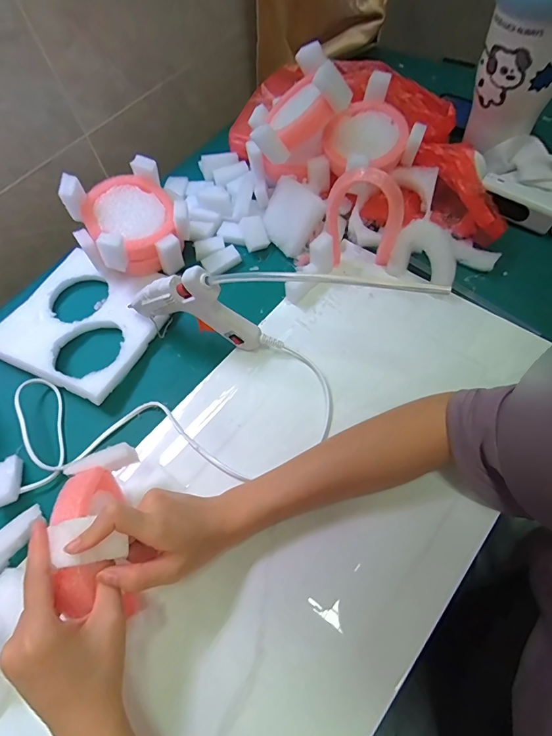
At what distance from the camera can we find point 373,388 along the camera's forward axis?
41.4 centimetres

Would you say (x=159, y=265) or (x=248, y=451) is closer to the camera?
(x=248, y=451)

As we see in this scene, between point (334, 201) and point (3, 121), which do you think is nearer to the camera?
point (334, 201)

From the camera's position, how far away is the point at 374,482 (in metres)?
0.34

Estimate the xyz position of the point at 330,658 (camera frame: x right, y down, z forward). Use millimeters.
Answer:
(42, 224, 308)

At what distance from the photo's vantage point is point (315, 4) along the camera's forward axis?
72.6cm

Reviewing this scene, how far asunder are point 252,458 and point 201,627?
0.466 feet

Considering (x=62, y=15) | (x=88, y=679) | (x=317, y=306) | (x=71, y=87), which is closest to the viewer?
(x=88, y=679)

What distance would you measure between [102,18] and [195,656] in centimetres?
77.4

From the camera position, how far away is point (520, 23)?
1.291 ft

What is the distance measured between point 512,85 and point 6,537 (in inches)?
26.94

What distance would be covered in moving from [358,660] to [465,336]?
32.5 centimetres

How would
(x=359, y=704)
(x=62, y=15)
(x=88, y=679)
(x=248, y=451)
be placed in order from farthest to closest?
(x=62, y=15) → (x=248, y=451) → (x=359, y=704) → (x=88, y=679)

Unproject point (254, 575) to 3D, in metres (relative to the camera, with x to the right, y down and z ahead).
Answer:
(-0.018, 0.176, 0.337)

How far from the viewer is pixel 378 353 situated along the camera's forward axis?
0.43m

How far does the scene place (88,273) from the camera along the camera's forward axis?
517mm

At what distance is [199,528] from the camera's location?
0.30m

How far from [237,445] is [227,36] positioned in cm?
75.1

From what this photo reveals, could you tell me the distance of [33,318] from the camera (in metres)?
0.48

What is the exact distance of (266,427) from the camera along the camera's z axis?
0.40 metres

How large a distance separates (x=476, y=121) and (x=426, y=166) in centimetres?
9.6

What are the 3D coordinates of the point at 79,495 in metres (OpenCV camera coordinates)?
(-0.145, 0.094, 0.294)

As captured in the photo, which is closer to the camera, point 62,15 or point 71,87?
point 62,15
